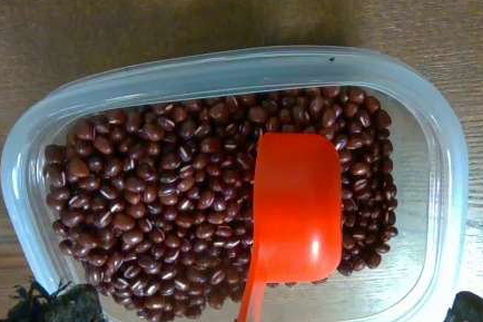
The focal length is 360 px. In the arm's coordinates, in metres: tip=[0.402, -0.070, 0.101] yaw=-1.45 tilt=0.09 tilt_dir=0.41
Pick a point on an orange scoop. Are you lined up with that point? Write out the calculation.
Orange scoop: at (297, 171)
Going straight down, the gripper lands at: (281, 246)
Gap right in the image ≈ 0.005 m
Gap up in the image ≈ 0.024 m
Image right, in the arm's axes = (cos(yaw), sin(yaw)) = (cos(-1.45), sin(-1.45)) = (0.121, -0.993)
Image up, in the arm's axes = (-sin(yaw), cos(yaw)) = (0.993, 0.121)
Move = gap right × image right + gap up × image up = 0.005 × (0.121, -0.993) + 0.024 × (0.993, 0.121) = (0.024, -0.002) m
New position = tip + move = (0.402, -0.070) + (0.024, -0.002) = (0.426, -0.072) m
Length of the move = √(0.024² + (-0.002)²) = 0.024 m
Lined up (within 0.02 m)? 0.024 ≥ 0.02, so no
